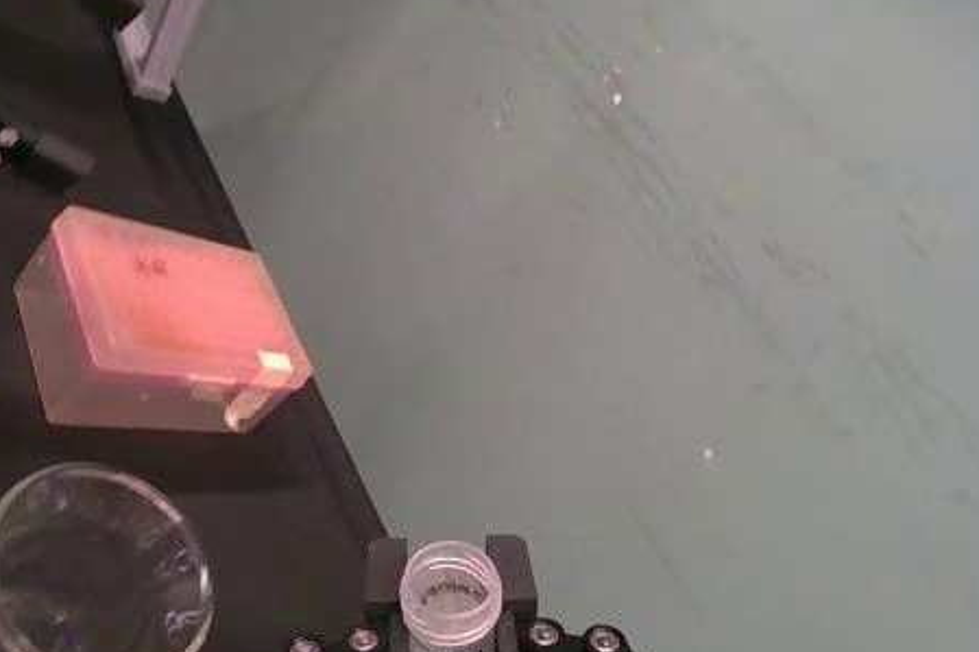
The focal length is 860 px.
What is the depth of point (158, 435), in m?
0.406
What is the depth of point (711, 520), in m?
0.706
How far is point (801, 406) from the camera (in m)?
0.677
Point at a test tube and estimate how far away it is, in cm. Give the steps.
Pixel: (448, 594)
Edge pixels: (411, 640), (493, 640)
Apparent span = 493 − 411 = 82 px
True span ≈ 1.3 cm
Distance = focal length × true span / apparent span = 860 × 1.3 / 82 = 13.6 cm
